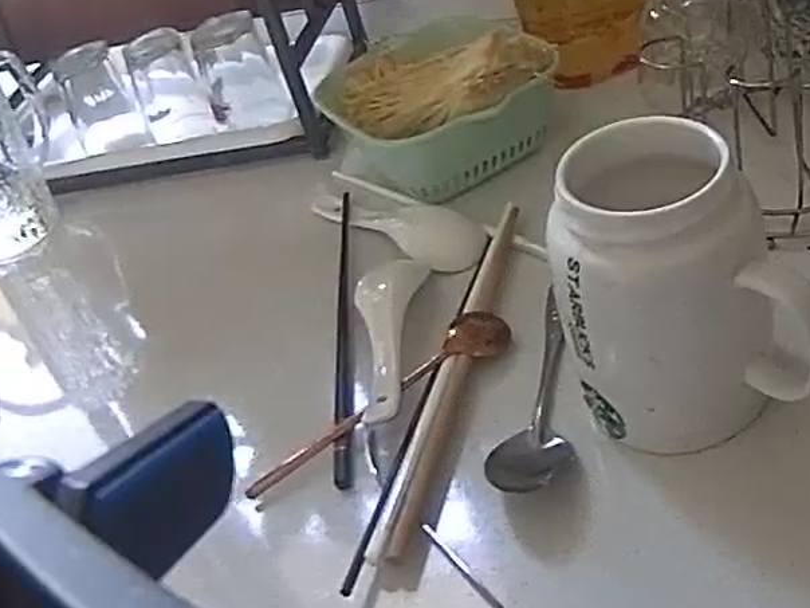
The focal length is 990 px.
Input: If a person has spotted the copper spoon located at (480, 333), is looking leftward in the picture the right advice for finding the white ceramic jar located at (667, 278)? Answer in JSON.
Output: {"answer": "no"}
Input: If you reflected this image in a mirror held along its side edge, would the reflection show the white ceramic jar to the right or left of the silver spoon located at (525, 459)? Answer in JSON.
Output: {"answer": "left"}
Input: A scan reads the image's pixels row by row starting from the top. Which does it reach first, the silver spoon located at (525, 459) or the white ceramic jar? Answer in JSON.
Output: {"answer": "the white ceramic jar"}
